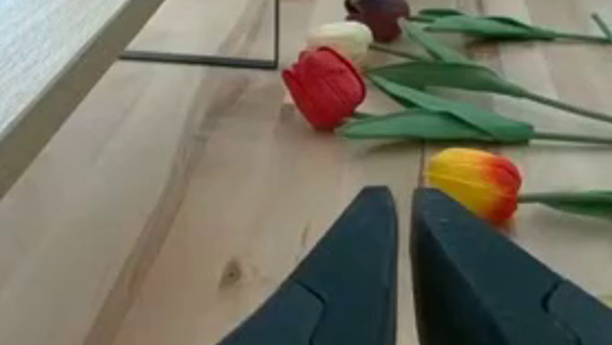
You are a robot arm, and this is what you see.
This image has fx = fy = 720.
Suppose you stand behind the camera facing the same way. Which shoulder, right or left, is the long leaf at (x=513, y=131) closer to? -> right
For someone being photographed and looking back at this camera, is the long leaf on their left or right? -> left
